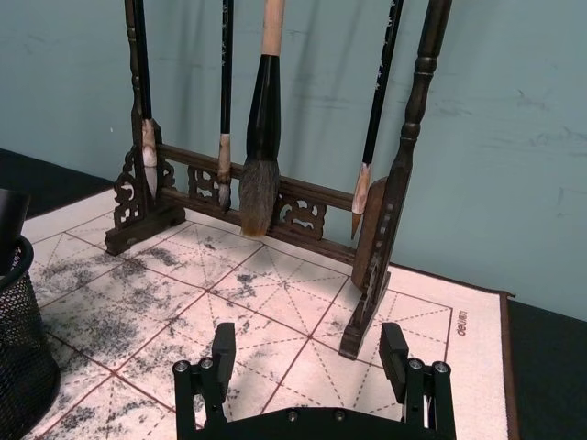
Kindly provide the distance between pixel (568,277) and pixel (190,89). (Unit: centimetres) approximately 44.4 cm
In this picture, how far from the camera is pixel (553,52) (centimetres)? approximately 28.2 cm
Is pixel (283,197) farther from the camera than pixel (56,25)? no
